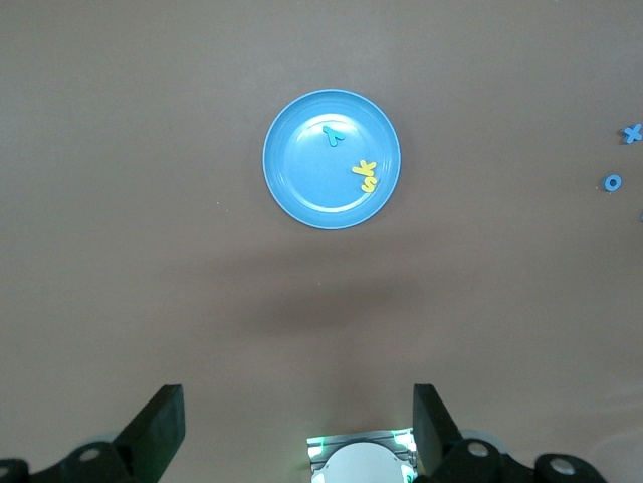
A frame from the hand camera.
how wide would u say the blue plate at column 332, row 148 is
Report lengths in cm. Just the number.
19.7
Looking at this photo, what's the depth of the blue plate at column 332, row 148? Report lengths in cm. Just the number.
57.2
